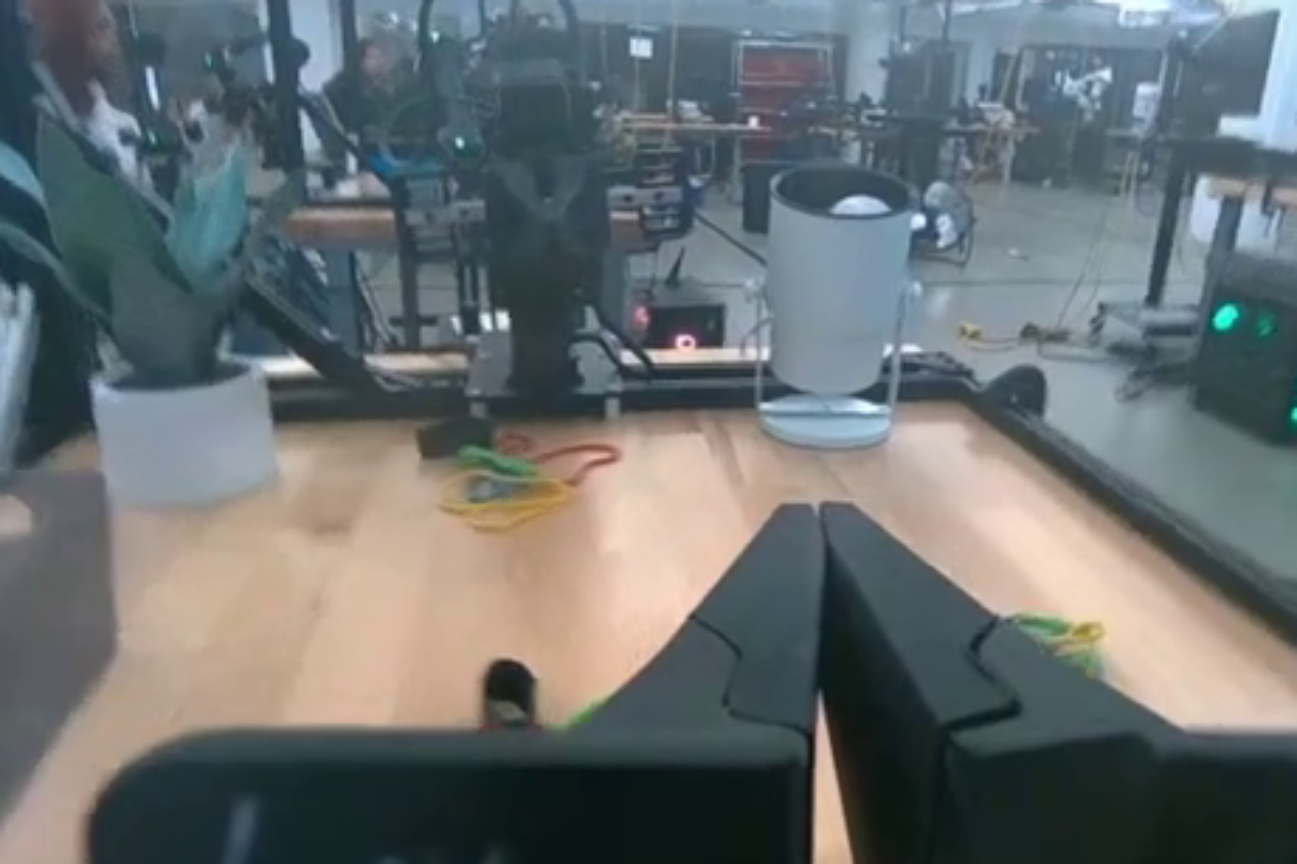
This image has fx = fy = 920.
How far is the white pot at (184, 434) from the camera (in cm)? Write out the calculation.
Actual size: about 7.3 cm
Edge pixels: (180, 389), (191, 504)
Size in the image = sqrt((191 - 180)^2 + (504 - 389)^2) = 116 px
Depth = focal length * actual size / size in the image = 920 * 7.3 / 116 = 57.9 cm
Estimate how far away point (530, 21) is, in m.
0.604
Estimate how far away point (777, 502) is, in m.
0.604
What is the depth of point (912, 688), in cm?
7.0
